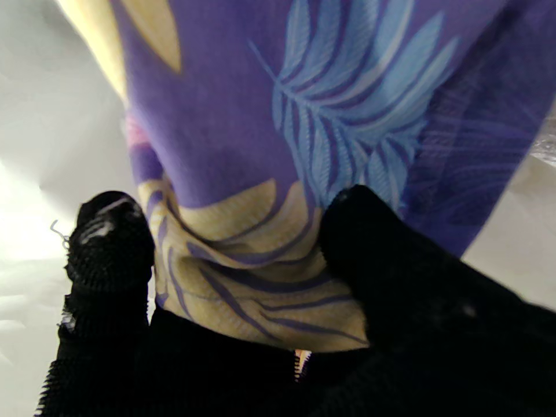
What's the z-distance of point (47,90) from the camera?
The camera is 47.4 centimetres from point (47,90).
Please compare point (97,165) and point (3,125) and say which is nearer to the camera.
Point (3,125) is nearer.
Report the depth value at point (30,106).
Roughly 45.7 centimetres.
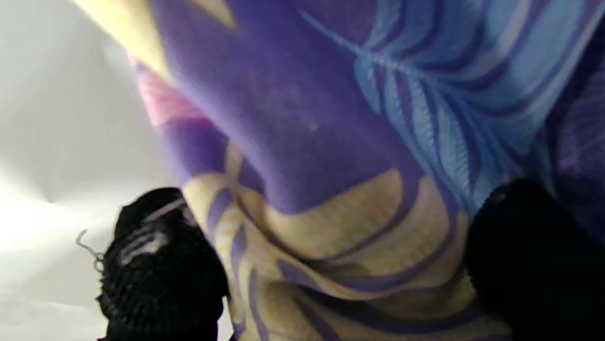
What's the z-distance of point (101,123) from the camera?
The camera is 69.3 centimetres from point (101,123).
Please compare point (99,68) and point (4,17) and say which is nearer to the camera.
Point (4,17) is nearer.
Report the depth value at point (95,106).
Roughly 67.9 centimetres.
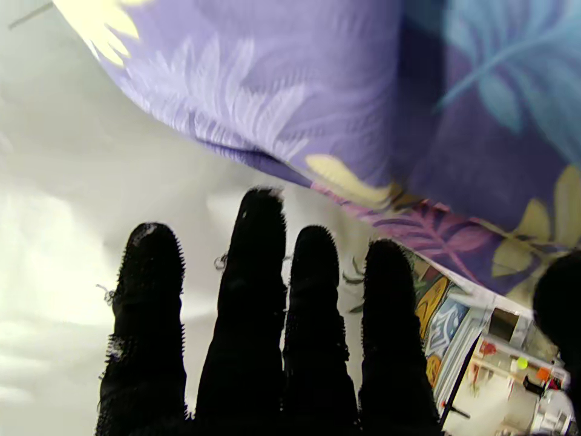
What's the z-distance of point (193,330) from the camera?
The camera is 72.6 centimetres from point (193,330).
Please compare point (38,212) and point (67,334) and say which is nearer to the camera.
Point (38,212) is nearer.
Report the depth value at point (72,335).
Roughly 58.5 centimetres.
